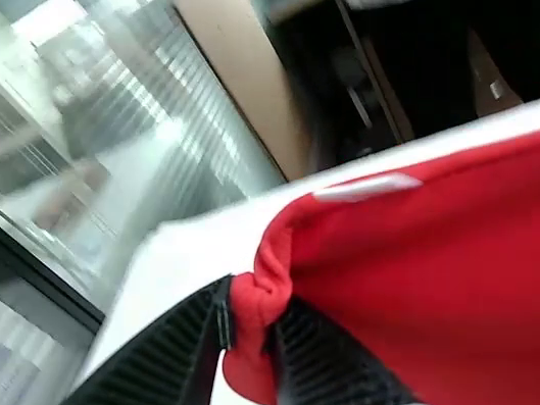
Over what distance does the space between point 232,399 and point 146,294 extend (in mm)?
205

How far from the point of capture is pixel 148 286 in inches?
22.80

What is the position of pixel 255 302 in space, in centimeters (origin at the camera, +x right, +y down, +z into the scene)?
(-0.3, 2.4, 11.0)

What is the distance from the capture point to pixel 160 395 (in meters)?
0.08

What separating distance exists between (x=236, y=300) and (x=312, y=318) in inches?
0.75

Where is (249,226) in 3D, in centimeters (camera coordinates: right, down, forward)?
(-2.5, 3.1, 57.7)

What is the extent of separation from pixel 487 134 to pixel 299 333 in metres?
0.47

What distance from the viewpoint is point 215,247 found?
1.882 ft

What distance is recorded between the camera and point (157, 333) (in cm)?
10.1

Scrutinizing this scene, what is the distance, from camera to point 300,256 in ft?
0.39

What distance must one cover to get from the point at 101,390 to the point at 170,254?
529 millimetres

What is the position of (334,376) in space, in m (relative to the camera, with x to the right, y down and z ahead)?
(0.012, 0.033, 0.089)

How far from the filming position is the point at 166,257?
60.4 centimetres

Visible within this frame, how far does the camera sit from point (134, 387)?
0.09 m

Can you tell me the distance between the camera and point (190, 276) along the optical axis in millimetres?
559

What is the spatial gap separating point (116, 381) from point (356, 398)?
0.04m

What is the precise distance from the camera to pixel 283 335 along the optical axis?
0.10 meters
